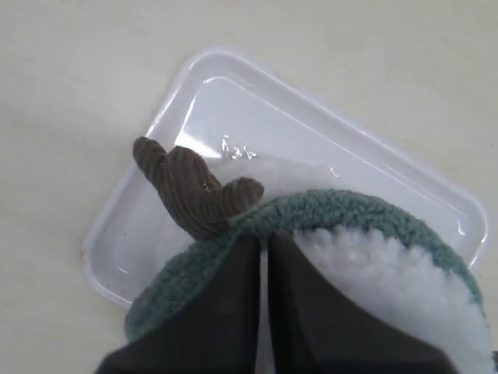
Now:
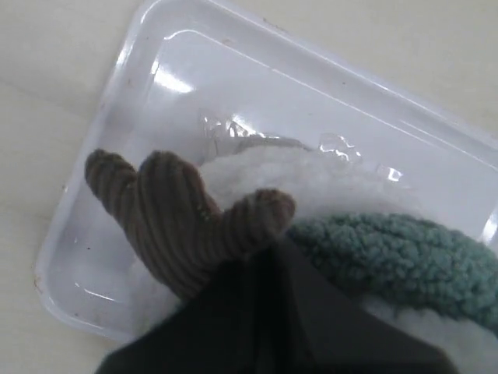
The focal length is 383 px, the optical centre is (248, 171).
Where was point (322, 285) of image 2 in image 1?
on the gripper
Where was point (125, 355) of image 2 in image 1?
on the gripper
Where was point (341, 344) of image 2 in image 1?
on the gripper
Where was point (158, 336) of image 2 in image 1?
on the gripper
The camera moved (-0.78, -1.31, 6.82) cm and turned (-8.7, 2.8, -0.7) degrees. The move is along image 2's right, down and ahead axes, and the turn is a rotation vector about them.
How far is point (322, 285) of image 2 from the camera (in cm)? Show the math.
Match in image 1: it moves with the camera, so can't triangulate
Estimated depth ≈ 8.3 cm
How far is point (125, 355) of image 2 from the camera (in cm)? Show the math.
Match in image 1: it moves with the camera, so can't triangulate
Estimated depth ≈ 5.6 cm
